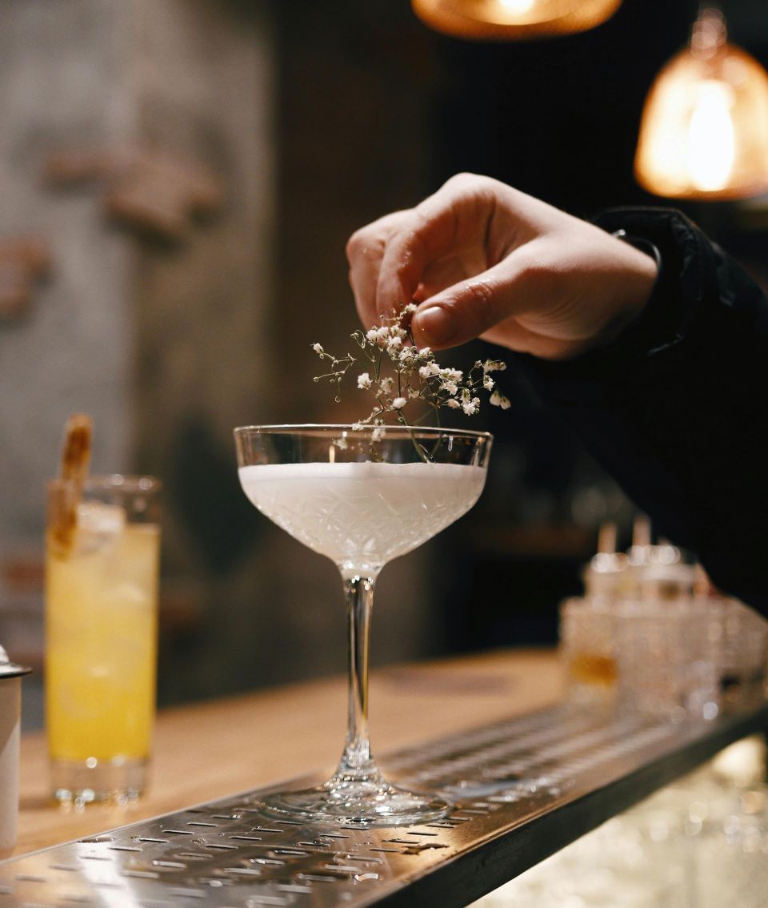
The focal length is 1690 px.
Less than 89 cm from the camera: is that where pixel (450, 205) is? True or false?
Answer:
true
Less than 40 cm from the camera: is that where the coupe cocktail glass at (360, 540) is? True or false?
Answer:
false
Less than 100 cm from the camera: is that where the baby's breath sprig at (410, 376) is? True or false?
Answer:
true
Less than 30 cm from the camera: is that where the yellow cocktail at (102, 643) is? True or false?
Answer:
false
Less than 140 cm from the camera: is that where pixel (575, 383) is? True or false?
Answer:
true
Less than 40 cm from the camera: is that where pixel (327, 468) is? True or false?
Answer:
false
